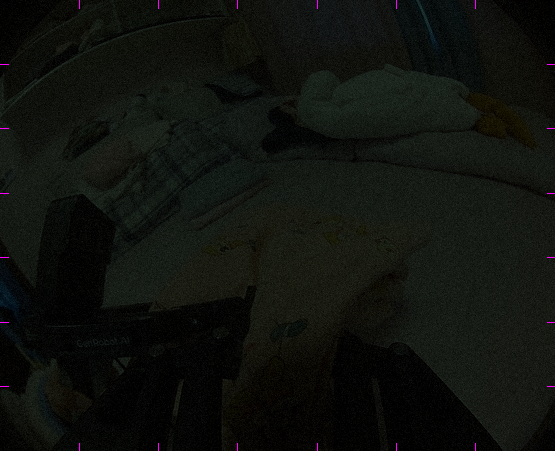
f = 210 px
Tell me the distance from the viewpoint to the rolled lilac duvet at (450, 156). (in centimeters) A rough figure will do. 33 cm
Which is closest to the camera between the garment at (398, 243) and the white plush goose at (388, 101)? The garment
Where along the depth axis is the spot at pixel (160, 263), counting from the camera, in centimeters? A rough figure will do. 46 cm
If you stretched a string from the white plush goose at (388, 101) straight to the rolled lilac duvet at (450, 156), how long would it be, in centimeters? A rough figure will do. 19 cm
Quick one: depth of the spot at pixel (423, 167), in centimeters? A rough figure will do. 40 cm
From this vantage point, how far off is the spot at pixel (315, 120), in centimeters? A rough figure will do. 49 cm
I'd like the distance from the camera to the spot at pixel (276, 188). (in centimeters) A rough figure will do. 55 cm
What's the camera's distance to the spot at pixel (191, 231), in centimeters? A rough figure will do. 53 cm
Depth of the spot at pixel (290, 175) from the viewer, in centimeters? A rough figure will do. 59 cm
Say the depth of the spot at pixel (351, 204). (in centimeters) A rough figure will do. 39 cm
